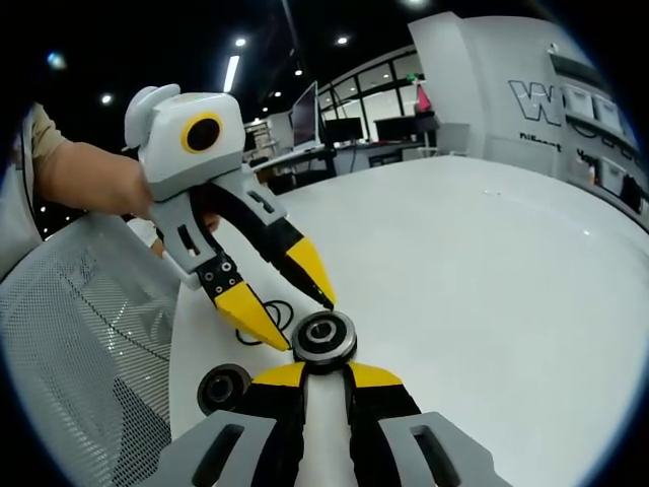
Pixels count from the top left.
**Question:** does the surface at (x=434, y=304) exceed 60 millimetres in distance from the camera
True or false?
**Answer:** True

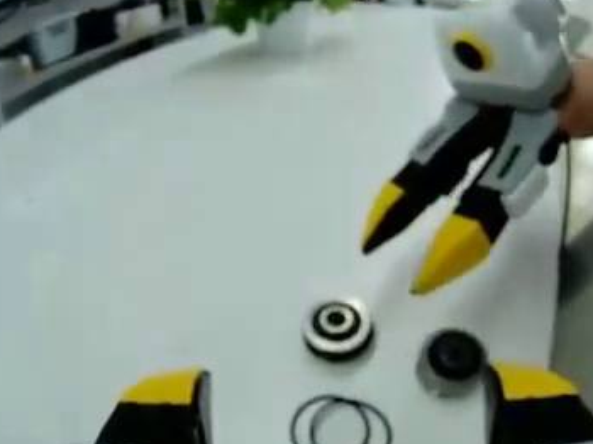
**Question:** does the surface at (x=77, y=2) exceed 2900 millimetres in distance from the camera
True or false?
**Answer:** False

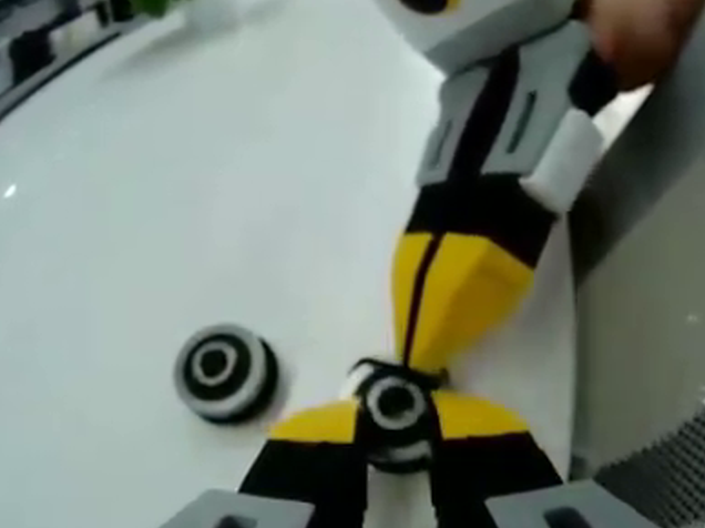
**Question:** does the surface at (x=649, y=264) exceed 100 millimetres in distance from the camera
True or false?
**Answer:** True

